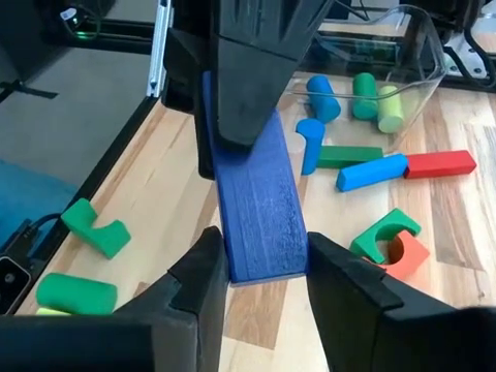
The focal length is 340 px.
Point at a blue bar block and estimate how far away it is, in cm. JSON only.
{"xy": [359, 176], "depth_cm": 35.5}
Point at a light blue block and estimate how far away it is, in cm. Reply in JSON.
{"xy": [310, 128], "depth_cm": 34.6}
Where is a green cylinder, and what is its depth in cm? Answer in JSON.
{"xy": [366, 106], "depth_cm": 42.0}
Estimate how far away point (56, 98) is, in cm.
192.8
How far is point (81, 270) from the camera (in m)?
0.32
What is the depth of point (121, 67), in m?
2.10
